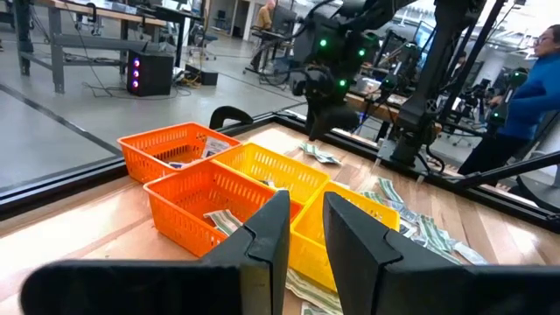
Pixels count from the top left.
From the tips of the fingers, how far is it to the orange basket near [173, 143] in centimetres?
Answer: Approx. 41.4 centimetres.
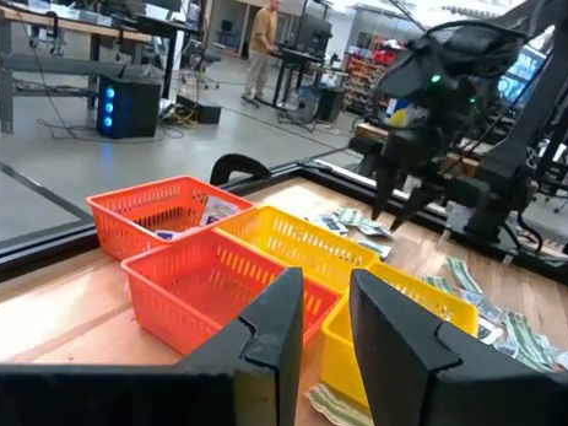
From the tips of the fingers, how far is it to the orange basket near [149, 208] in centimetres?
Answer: Approx. 40.0 centimetres.
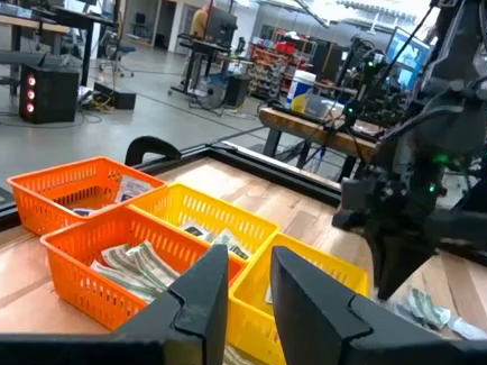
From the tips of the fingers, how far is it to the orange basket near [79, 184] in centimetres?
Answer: Approx. 42.1 centimetres.
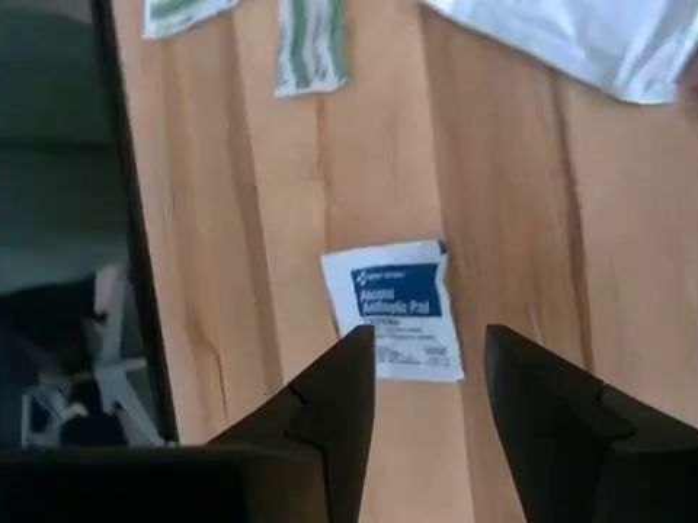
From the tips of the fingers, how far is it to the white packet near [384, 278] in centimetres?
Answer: Approx. 6.4 centimetres.
